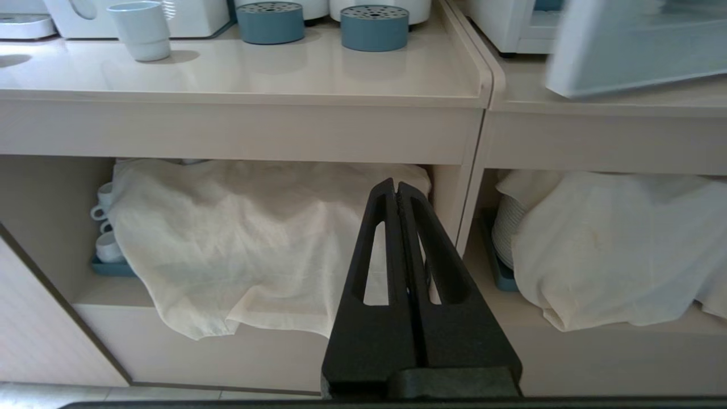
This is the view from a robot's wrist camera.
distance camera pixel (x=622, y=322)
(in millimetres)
Approx. 775 mm.
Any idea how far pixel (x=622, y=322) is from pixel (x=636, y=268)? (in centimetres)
Approx. 12.8 cm.
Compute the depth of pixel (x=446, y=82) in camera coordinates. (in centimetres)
Approx. 50.6 cm.
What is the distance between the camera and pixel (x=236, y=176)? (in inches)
Approx. 32.1 in.
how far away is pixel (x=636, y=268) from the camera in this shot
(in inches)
Approx. 28.9 in.
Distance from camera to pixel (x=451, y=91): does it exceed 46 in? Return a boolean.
False
